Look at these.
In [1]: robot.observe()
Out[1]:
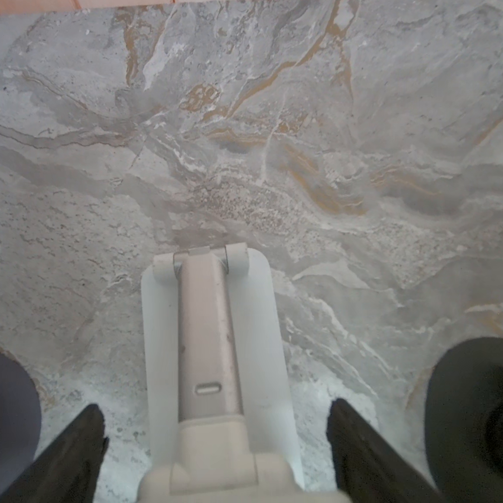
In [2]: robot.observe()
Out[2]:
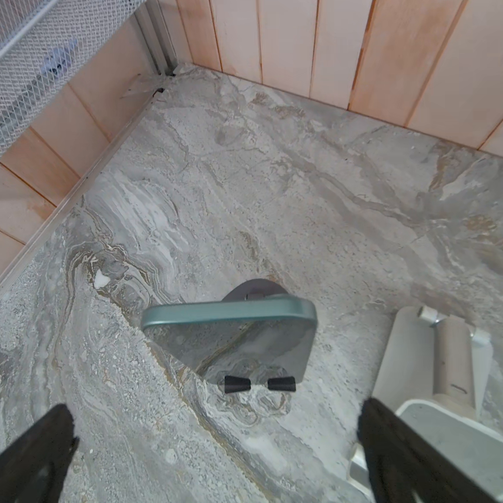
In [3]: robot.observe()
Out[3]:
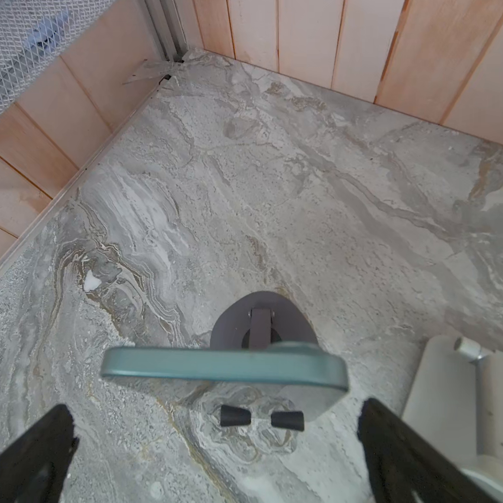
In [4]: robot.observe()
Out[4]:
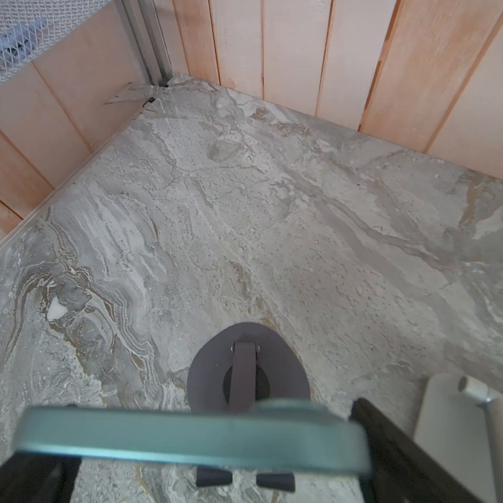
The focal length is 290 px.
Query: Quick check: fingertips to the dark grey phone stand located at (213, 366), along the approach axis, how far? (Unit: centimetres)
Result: The dark grey phone stand located at (213, 366) is 9.8 cm ahead.
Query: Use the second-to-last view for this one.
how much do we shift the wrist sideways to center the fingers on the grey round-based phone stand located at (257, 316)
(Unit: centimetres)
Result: Just about 3.5 cm to the right.
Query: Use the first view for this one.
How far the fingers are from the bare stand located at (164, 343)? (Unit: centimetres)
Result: Looks like 6.2 cm.
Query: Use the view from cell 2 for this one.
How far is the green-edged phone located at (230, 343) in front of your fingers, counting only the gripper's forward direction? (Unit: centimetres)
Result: Approximately 4.0 cm.
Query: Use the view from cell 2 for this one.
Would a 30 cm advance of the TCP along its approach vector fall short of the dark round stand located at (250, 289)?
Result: No
